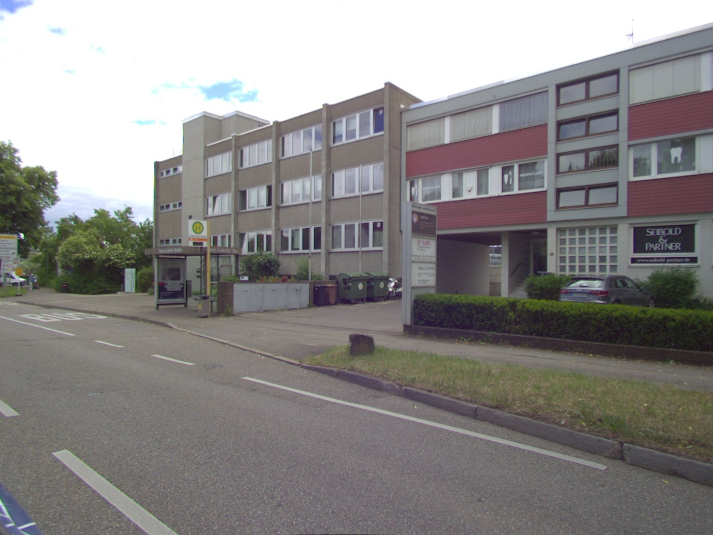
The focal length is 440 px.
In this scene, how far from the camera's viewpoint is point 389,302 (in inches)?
759

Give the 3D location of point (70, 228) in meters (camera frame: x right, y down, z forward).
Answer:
(-26.43, -3.52, 40.19)

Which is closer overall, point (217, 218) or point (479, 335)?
point (479, 335)

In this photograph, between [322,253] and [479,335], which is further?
[322,253]

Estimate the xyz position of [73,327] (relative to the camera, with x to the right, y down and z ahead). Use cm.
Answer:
(-806, 168, 1243)

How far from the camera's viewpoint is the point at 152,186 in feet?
139

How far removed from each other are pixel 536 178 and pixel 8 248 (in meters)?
42.9

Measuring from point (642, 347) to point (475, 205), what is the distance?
15.4 meters

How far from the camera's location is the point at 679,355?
7472mm

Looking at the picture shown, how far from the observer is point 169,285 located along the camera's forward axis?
61.8 feet

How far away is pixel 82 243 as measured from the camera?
3732cm

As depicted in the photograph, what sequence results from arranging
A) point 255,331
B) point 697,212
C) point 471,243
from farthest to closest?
point 471,243, point 697,212, point 255,331

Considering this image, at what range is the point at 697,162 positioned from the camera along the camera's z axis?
17.2 m

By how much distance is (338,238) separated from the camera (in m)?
27.9

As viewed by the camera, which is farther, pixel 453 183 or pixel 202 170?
pixel 202 170

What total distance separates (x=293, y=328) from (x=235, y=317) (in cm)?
347

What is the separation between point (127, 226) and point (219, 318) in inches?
1353

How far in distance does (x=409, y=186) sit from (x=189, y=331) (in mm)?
16597

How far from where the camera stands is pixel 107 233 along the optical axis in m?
42.2

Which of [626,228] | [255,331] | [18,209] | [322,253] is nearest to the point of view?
[255,331]

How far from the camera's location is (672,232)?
17.8 m

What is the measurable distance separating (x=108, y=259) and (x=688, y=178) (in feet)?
133

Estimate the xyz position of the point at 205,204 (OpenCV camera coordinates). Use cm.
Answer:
(-1281, -519, 3727)
